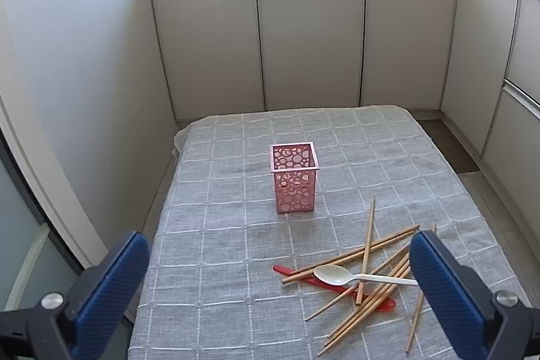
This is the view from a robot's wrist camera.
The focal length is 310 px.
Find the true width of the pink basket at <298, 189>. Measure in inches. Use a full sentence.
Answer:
The real-world width of the pink basket at <298, 189> is close to 2.6 inches.
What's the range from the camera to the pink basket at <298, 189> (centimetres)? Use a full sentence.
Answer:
The pink basket at <298, 189> lies at roughly 50.0 centimetres from the camera.
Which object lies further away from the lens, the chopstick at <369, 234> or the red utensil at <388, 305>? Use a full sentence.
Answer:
Looking at the chopstick at <369, 234> and the red utensil at <388, 305>, the one further back is the chopstick.
